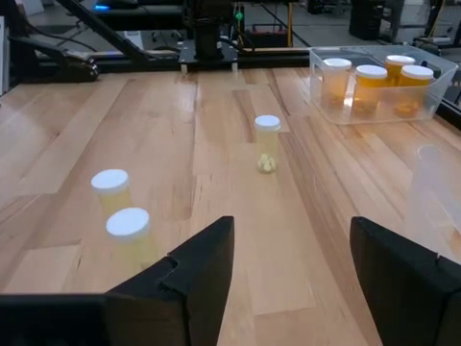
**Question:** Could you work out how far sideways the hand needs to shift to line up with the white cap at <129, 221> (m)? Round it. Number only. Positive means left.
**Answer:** 0.10

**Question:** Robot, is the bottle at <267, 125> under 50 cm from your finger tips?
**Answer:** Yep

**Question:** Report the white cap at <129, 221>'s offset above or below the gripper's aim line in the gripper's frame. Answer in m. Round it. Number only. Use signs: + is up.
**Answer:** -0.05

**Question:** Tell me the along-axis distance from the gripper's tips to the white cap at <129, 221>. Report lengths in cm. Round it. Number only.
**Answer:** 8

